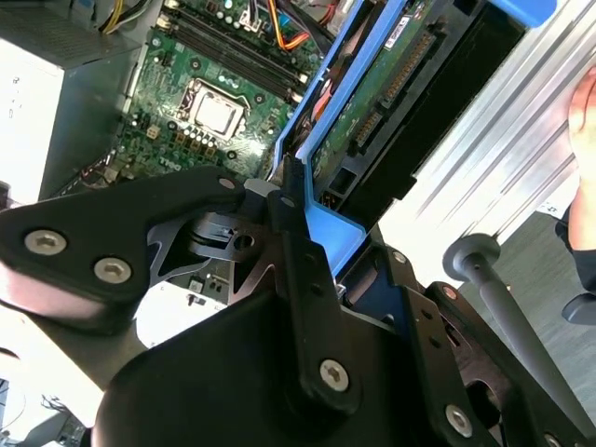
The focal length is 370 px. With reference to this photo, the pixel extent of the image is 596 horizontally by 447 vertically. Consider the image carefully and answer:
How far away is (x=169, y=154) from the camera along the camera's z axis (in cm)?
43.9

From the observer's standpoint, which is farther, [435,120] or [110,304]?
[435,120]

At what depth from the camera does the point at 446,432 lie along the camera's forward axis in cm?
6.4

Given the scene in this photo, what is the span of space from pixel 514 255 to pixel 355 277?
1690 mm

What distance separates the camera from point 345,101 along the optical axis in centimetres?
14.3

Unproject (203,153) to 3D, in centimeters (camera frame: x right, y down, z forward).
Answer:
(-11.1, -8.1, 43.8)

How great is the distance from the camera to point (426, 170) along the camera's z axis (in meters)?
0.47

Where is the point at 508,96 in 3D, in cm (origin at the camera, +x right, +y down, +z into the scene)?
(24.3, -14.3, 41.9)

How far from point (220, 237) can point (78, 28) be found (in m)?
0.34

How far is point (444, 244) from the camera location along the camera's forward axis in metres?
0.53

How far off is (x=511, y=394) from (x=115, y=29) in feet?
1.47

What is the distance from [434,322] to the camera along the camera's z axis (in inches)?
3.62

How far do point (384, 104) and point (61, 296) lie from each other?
0.10m

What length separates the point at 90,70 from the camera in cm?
29.9

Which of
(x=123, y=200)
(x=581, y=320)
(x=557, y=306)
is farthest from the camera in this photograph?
(x=557, y=306)

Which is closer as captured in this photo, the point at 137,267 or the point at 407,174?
the point at 137,267

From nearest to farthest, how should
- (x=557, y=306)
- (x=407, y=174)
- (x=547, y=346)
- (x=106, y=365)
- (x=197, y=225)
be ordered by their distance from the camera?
(x=106, y=365) < (x=197, y=225) < (x=407, y=174) < (x=557, y=306) < (x=547, y=346)

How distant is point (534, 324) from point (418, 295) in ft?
6.75

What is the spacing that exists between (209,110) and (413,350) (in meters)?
0.38

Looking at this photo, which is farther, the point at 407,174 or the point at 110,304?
the point at 407,174

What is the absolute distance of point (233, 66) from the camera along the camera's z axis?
0.38 metres

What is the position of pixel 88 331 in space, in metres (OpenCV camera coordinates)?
(-0.037, 0.020, 0.064)

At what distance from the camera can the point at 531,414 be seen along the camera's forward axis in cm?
8.1
